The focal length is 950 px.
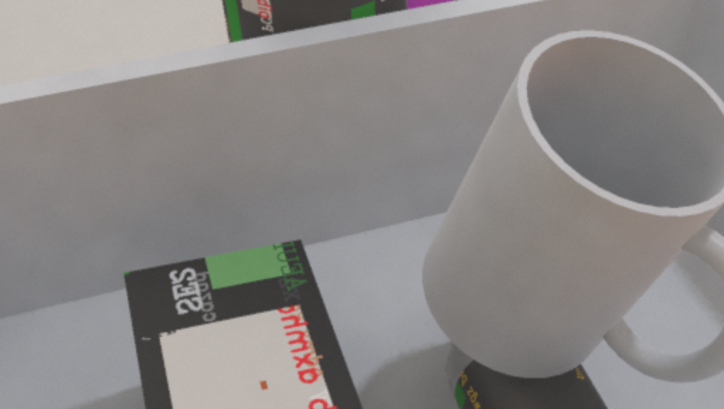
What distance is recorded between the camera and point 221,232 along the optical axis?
1.518 feet

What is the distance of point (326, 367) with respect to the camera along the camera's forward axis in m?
0.343

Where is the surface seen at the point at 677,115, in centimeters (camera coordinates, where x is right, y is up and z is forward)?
(10.8, 3.1, 32.1)

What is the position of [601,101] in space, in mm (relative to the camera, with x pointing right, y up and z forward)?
(85, 37, 335)

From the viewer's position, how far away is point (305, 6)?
1.359ft

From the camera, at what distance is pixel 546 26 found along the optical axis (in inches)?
17.26

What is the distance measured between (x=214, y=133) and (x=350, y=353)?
11.6 centimetres

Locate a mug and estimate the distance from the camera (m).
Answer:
[580, 244], 0.285 m

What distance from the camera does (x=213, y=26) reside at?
2394mm

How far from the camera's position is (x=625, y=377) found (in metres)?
0.413

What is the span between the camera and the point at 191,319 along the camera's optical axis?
360mm

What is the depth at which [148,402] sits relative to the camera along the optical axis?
33.0 cm
